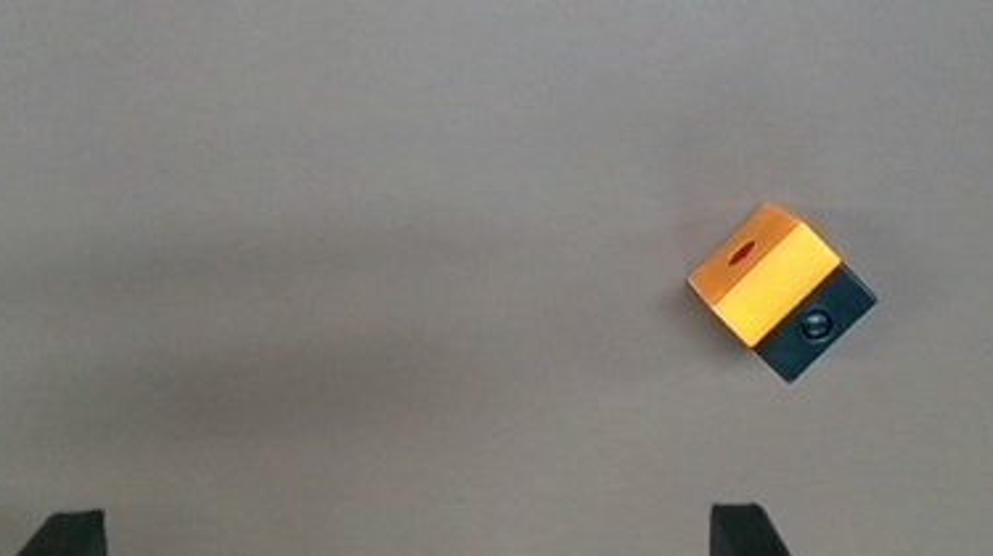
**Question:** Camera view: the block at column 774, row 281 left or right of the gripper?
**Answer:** Right.

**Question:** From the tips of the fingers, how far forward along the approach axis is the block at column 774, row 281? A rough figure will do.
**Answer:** Around 16 in.

